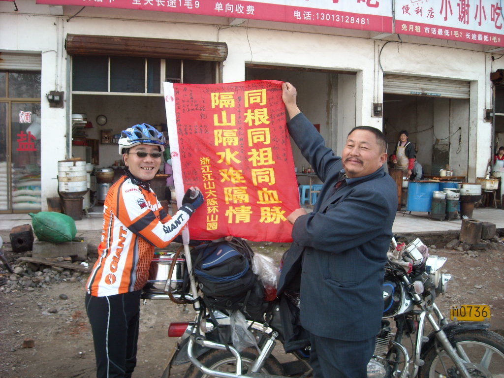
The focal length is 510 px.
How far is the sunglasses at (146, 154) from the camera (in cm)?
254.9
